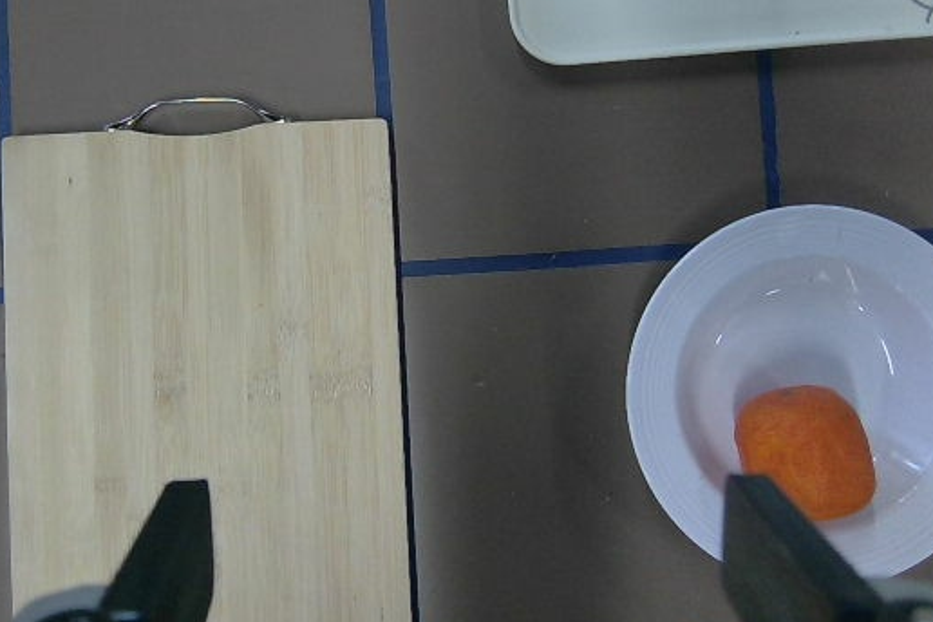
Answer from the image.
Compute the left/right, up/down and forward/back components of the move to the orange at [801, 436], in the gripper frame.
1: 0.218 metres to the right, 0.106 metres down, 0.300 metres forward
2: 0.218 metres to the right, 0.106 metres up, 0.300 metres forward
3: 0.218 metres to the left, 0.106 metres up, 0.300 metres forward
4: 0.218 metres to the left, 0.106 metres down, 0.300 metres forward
1
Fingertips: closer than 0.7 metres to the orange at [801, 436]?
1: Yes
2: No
1
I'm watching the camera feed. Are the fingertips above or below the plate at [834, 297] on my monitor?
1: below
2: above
1
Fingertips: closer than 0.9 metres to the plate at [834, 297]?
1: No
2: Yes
2
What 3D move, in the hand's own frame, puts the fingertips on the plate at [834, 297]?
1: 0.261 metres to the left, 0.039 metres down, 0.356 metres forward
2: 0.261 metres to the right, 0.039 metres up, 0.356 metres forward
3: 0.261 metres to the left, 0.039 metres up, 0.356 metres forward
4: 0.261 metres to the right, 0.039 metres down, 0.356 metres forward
4
